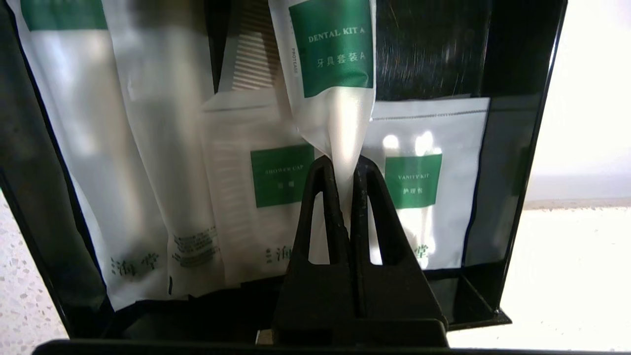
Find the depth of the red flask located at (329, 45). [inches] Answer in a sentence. I'd need a view that shows the red flask, and this one doesn't.
distance camera pixel (152, 119)
[inches] Tell me briefly. Approximately 5.2 inches.
